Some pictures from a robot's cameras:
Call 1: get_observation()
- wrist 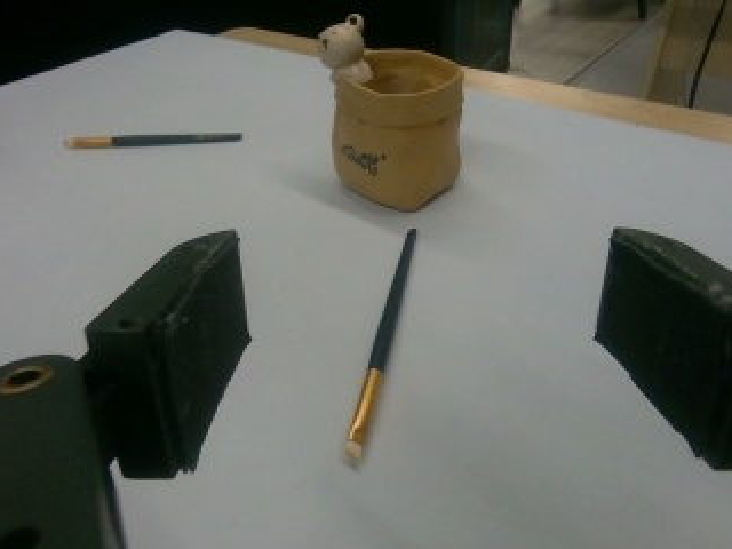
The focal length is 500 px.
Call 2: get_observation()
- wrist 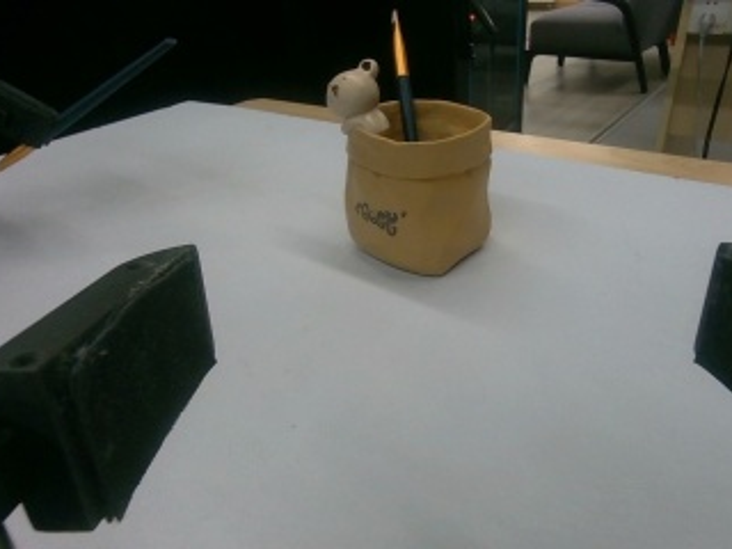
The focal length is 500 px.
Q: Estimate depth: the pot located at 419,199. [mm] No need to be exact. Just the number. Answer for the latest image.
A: 250
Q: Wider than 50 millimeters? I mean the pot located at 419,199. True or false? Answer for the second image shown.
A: True
